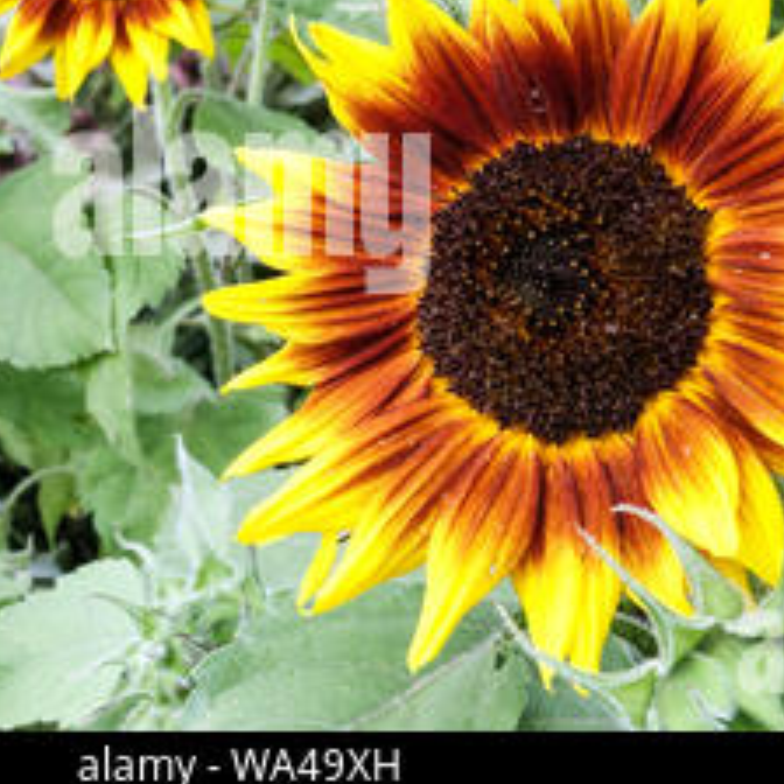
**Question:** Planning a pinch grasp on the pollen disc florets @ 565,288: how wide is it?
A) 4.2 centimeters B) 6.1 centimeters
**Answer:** B

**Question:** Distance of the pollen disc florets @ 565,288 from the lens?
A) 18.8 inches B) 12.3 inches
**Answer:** A

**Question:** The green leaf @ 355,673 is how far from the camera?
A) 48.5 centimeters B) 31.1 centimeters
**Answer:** A

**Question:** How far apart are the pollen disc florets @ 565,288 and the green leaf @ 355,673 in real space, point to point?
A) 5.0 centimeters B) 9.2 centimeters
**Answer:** B

